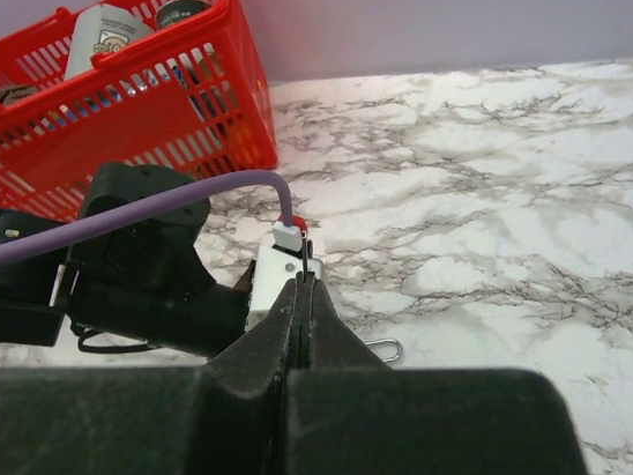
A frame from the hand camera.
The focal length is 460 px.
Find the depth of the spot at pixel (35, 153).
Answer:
The distance from the camera to the spot at pixel (35, 153) is 57.2 cm.
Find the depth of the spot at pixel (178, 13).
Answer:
The distance from the camera to the spot at pixel (178, 13) is 66.0 cm.
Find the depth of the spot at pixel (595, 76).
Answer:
The distance from the camera to the spot at pixel (595, 76) is 56.7 cm.
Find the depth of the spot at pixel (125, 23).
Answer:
The distance from the camera to the spot at pixel (125, 23) is 57.8 cm.
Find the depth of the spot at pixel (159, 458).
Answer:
The distance from the camera to the spot at pixel (159, 458) is 3.1 cm.
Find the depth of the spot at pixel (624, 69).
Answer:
The distance from the camera to the spot at pixel (624, 69) is 55.7 cm.
